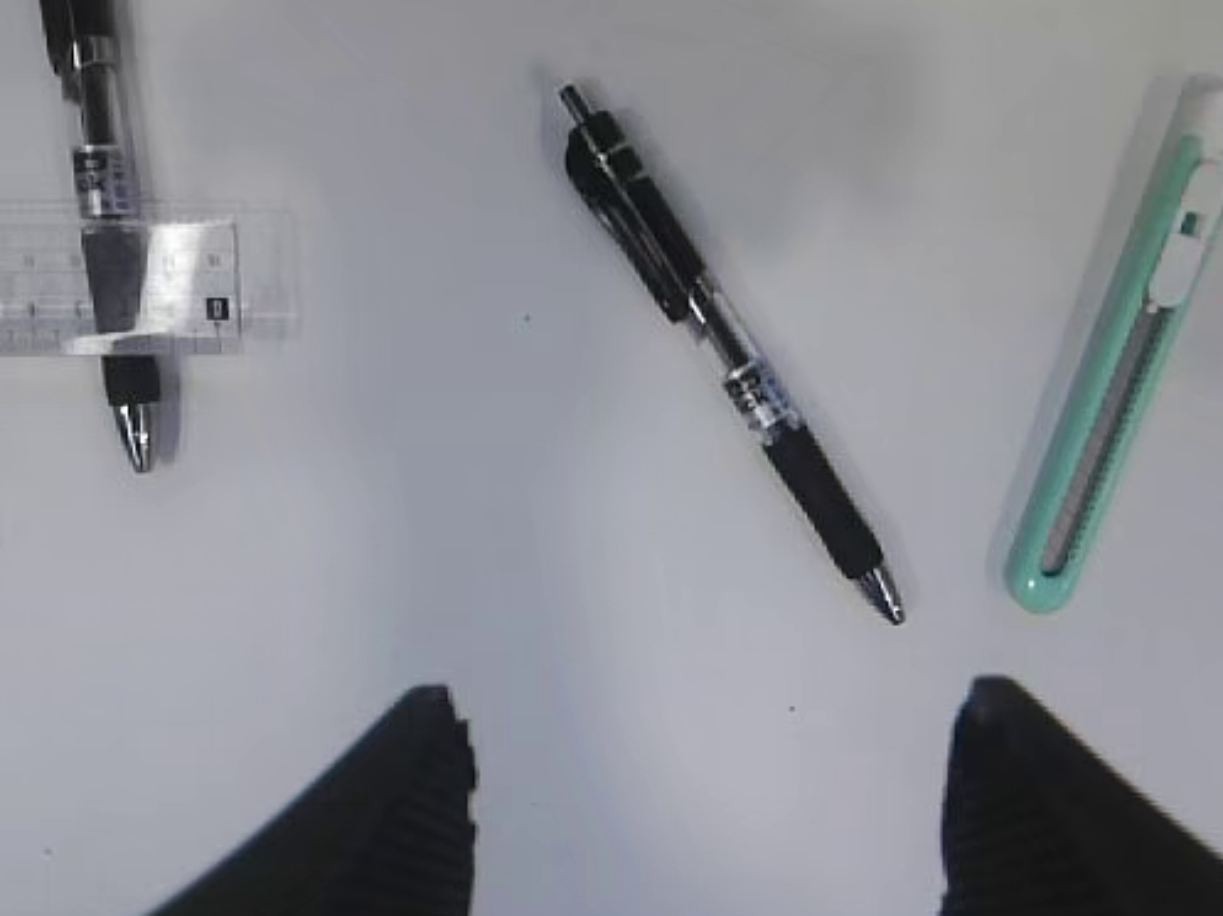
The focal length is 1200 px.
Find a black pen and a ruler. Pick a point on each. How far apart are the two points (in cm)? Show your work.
Black pen: at (722, 350), depth: about 28.0 cm
Ruler: at (20, 286), depth: about 27.1 cm
Offset in the image plane: about 15.6 cm
Depth offset = 28.0 - 27.1 = 0.9 cm
Straight-line distance = sqrt(offset in the image plane^2 + depth offset^2) = sqrt(15.6^2 + 0.9^2) = 15.6 cm
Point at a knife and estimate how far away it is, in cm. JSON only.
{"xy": [1128, 390], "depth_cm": 28.5}
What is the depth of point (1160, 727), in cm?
30.3
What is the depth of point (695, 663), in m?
0.30
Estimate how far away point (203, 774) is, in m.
0.30
